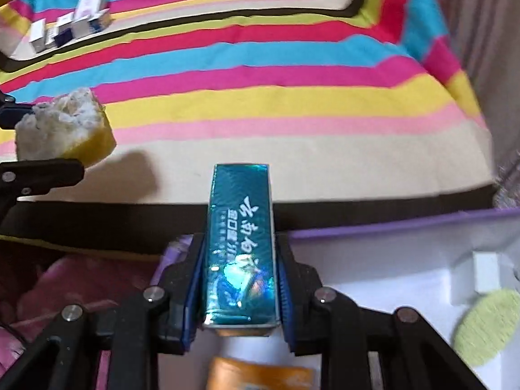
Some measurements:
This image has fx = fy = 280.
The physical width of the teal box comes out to 24 mm.
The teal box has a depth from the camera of 95 mm.
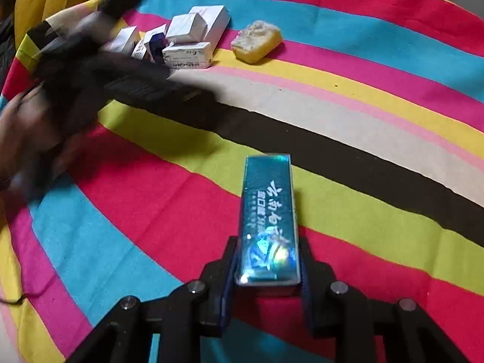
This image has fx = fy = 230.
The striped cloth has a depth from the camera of 226 mm.
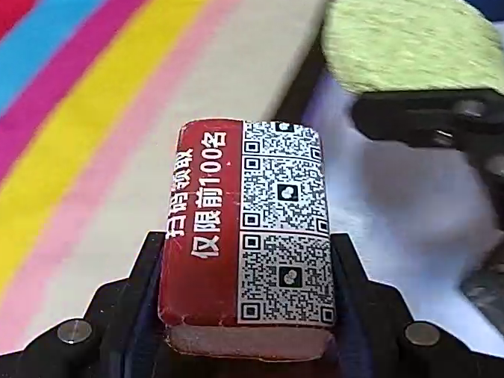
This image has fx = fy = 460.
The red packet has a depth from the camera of 109 mm.
